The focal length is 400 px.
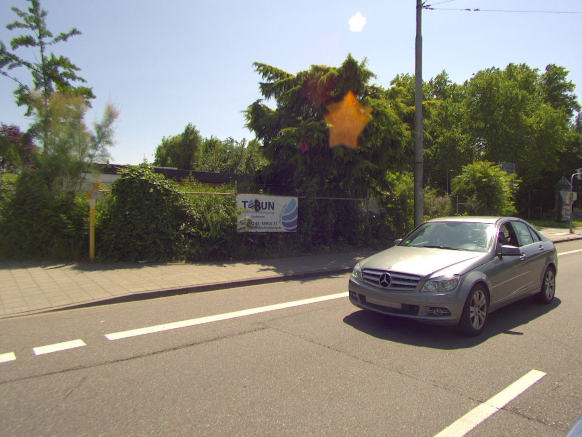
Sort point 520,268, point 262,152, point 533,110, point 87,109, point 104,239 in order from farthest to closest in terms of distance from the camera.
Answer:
point 533,110, point 262,152, point 87,109, point 104,239, point 520,268

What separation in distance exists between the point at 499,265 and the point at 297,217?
699cm

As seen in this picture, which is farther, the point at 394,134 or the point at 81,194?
the point at 394,134

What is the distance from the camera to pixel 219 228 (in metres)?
10.5

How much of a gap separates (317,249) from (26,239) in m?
7.94

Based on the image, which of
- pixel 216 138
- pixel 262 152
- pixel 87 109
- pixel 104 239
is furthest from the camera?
pixel 216 138

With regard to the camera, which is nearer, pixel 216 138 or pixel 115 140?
pixel 115 140

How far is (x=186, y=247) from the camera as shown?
10.3 metres

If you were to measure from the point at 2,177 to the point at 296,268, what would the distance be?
9053mm

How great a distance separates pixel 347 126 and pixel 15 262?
31.8ft

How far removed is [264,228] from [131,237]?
3.55 meters

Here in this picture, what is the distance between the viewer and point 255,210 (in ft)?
36.3

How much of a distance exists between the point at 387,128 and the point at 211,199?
6884 mm

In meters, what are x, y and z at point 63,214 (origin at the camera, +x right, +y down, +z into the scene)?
(-5.85, -0.11, 10.06)

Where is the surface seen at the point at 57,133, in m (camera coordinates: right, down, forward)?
(-6.33, -2.21, 10.57)

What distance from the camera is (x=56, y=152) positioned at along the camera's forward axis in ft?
33.3

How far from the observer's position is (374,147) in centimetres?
1434

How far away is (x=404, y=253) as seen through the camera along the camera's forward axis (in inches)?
226

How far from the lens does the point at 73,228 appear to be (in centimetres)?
1000

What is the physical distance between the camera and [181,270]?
9.05 m

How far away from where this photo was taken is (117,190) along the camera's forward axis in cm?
997

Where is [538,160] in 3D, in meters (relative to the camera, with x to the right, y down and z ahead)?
(30.29, -6.80, 48.77)

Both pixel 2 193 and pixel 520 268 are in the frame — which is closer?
pixel 520 268
